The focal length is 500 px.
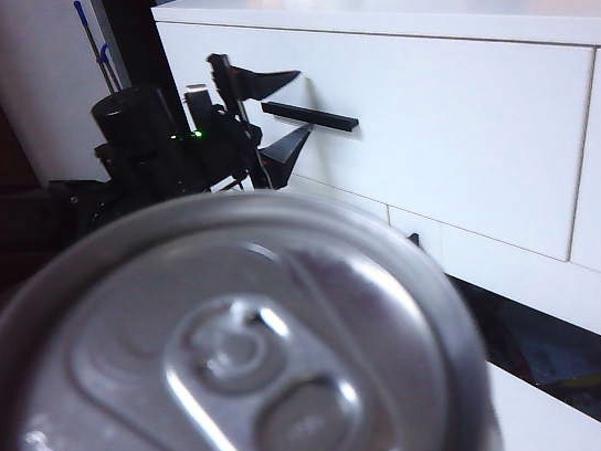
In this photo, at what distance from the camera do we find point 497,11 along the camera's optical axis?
0.38 metres

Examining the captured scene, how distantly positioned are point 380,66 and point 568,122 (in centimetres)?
17.9

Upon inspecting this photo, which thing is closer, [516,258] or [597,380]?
[516,258]

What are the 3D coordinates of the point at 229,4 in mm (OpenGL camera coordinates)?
(-87, 271, -619)

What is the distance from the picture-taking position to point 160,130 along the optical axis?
436 millimetres

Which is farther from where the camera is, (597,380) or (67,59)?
(67,59)

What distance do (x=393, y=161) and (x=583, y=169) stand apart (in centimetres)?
19.1

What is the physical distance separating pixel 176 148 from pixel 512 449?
1.285ft

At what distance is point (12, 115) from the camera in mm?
1983

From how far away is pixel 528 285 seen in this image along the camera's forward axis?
487 millimetres

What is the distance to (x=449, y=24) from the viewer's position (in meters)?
0.41

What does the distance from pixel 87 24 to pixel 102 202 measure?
5.809ft

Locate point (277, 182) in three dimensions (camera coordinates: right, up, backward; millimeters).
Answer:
(-25, 48, -560)

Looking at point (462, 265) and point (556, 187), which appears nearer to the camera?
point (556, 187)

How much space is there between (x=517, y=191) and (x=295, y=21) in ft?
0.94

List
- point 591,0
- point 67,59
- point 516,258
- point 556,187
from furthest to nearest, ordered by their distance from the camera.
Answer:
point 67,59
point 516,258
point 556,187
point 591,0

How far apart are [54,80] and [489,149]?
197.7 centimetres

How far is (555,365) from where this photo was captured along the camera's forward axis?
2.127 ft

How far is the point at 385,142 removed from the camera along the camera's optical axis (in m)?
0.53

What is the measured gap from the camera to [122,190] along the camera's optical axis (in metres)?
0.45

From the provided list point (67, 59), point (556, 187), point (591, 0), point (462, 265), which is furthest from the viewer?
point (67, 59)

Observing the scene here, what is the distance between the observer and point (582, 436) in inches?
16.87

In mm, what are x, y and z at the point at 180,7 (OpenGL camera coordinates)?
(-160, 292, -676)
